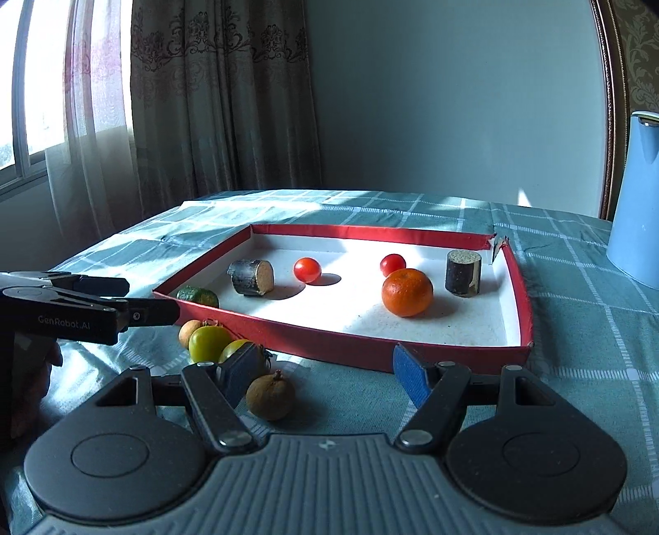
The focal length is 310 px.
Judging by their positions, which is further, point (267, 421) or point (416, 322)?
point (416, 322)

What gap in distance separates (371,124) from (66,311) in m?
1.261

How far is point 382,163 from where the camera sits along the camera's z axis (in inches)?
47.32

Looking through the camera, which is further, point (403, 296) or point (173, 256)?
point (173, 256)

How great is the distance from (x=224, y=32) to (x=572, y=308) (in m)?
1.306

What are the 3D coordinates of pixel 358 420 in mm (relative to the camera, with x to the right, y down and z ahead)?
(19, 86, 167)

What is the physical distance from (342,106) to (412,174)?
43.8 cm

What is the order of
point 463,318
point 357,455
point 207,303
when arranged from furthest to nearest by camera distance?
point 207,303 → point 463,318 → point 357,455

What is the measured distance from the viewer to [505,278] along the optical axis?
262mm

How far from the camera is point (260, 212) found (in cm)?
58.2

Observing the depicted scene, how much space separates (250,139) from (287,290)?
963 mm

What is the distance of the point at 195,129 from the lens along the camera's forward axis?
0.907m

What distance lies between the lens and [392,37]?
922mm

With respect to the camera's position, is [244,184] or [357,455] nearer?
[357,455]

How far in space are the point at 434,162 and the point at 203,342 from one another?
1.092m

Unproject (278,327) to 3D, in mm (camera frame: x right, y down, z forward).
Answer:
(-33, 36, 209)

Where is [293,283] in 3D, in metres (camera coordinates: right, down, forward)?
(-0.034, 0.009, 0.317)

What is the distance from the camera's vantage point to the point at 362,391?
18.7 cm

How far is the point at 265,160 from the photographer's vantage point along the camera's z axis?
1.205 m

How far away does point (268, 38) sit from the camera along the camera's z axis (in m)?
1.024

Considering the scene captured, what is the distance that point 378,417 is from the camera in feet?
0.550

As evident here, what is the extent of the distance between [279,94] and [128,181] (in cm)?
72.5

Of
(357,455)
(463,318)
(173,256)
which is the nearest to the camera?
(357,455)
